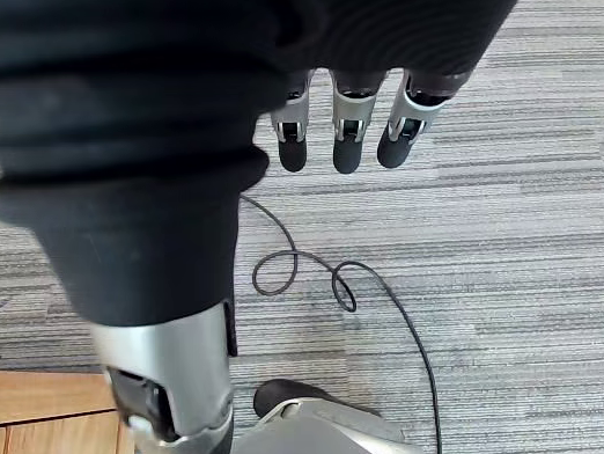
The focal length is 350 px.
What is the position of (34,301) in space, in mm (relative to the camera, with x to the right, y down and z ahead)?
(-464, 130, 598)

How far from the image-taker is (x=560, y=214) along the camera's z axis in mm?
618

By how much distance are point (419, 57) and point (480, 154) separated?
699mm

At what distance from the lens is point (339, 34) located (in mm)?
58

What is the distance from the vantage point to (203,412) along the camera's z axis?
0.070 m

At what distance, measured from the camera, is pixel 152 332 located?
0.059 metres

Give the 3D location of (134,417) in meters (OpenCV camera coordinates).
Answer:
(-0.034, 0.039, 0.068)

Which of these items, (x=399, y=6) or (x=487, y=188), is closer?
(x=399, y=6)

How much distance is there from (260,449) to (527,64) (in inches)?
36.52

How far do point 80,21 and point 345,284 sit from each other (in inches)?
22.24

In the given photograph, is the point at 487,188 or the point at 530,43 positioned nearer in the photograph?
the point at 487,188

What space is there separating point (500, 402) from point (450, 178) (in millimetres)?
385

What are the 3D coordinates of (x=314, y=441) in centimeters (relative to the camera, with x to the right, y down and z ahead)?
(0.4, 7.5, 11.7)

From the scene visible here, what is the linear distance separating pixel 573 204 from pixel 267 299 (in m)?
0.563

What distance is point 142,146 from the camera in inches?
1.83

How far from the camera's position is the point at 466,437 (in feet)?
1.560

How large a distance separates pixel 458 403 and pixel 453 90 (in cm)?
51.1

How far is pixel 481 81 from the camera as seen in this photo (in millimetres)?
760

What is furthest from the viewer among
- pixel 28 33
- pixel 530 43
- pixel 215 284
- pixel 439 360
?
pixel 530 43

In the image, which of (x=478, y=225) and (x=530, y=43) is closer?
(x=478, y=225)

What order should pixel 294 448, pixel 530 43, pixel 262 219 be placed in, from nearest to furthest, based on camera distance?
pixel 294 448 → pixel 262 219 → pixel 530 43

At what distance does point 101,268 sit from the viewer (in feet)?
0.171

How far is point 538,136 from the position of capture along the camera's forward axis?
27.26 inches
